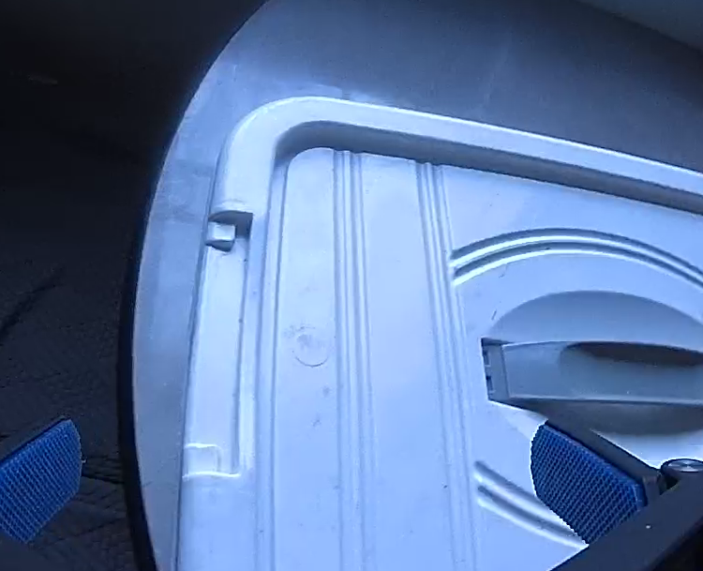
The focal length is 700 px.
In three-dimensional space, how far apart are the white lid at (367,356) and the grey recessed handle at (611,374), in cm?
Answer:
9.6
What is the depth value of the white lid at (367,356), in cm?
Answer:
23.8
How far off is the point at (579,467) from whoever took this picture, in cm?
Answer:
12.2
